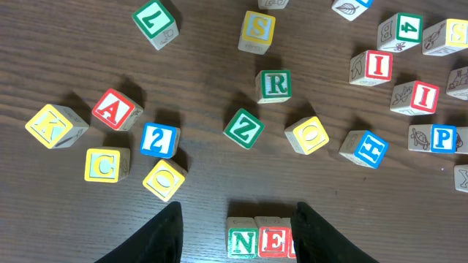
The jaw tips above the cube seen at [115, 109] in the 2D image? nope
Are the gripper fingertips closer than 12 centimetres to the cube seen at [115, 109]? nope
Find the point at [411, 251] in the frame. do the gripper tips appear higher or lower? higher
